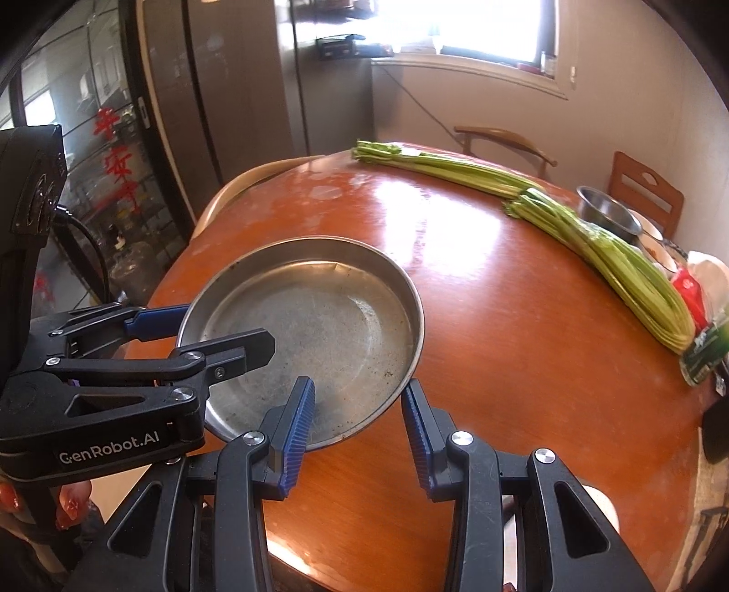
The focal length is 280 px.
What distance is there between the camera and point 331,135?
957mm

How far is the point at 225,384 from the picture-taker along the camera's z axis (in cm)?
13.9

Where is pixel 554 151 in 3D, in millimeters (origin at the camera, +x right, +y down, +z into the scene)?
(882, -724, 888)

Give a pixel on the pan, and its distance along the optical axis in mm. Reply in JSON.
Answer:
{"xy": [319, 319], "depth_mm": 162}

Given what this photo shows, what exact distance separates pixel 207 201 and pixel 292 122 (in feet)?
2.56

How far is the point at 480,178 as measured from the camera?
0.46m

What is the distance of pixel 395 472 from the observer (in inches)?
7.53

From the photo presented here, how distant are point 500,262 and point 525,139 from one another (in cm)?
102.4

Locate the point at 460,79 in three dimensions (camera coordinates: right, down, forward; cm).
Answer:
(45.0, -103.2, 87.4)

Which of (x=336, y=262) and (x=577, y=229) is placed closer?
(x=336, y=262)

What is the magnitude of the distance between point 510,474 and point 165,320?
182 millimetres

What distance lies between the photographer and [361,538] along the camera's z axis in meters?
0.16

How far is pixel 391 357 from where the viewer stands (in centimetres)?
14.3

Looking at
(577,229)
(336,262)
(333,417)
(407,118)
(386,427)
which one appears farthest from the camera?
(407,118)

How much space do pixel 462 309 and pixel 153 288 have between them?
1.52 meters

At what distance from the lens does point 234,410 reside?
0.13 meters

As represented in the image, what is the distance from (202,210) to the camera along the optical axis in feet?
4.40

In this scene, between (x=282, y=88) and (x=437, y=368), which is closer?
(x=437, y=368)
